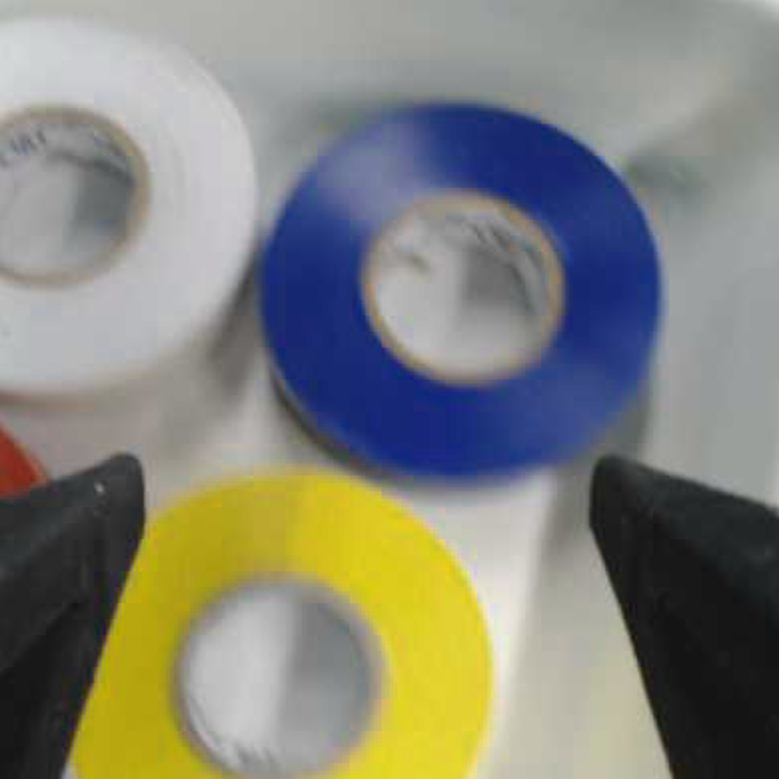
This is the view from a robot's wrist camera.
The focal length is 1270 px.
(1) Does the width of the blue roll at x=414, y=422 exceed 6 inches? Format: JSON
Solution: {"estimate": false}
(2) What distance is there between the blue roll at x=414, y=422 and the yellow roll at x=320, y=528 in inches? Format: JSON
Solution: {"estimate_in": 1.0}
